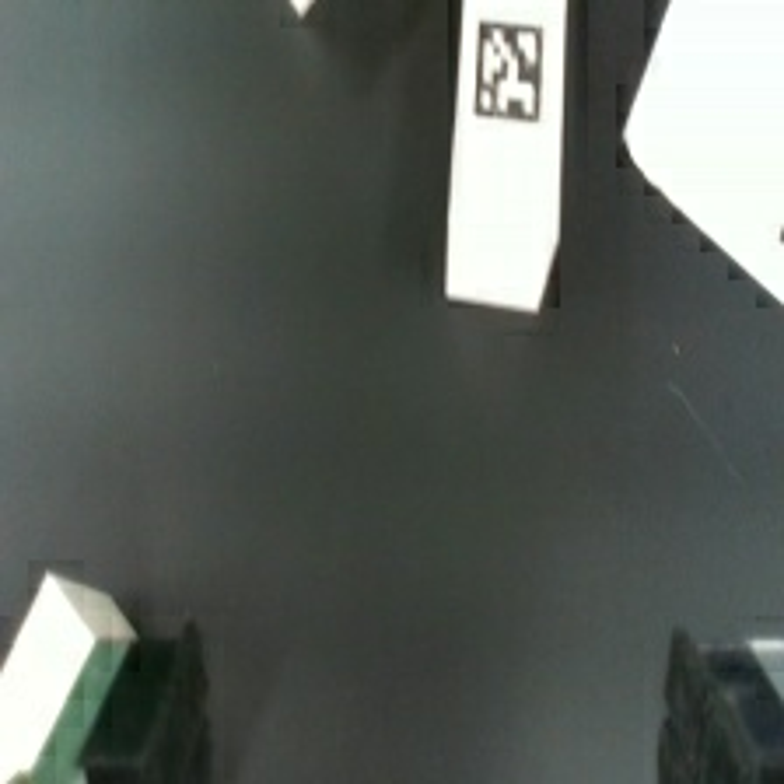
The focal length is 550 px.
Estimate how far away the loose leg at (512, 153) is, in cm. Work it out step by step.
Physical size ≈ 3.1 cm
Edge pixels: (453, 151), (562, 156)
Size in the image = sqrt((562 - 453)^2 + (156 - 151)^2) = 109 px
Distance from the camera = focal length * physical size / size in the image = 550 * 3.1 / 109 = 15.6 cm
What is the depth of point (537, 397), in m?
0.177
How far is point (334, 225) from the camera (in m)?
0.192
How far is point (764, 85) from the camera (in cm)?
19.2
